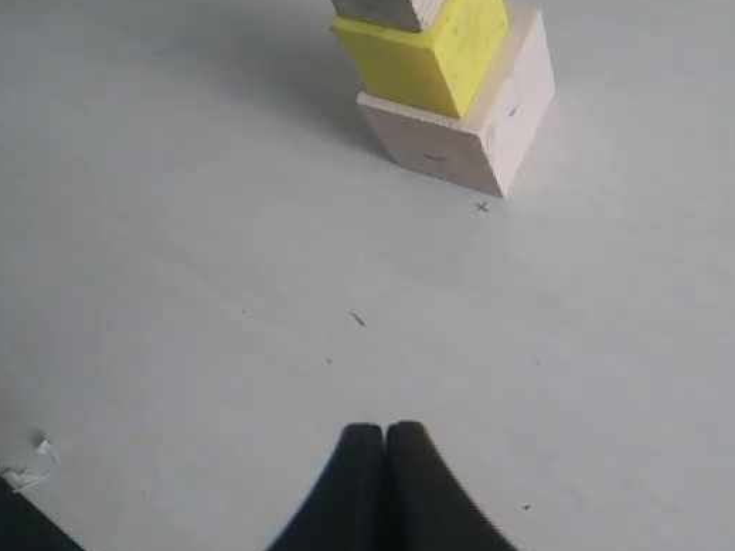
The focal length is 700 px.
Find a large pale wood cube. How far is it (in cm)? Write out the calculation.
Position in the image: (473, 152)
Edges: (398, 163), (551, 74)
Apparent span = √((551 - 398)² + (163 - 74)²) = 177 px
Physical span ≈ 10.9 cm
Depth = focal length × physical span / apparent span = 700 × 10.9 / 177 = 43.1 cm
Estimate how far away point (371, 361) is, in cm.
43.7
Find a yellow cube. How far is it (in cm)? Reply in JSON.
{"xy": [432, 68], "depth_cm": 33.7}
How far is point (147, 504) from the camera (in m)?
0.463
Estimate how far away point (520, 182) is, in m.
0.440
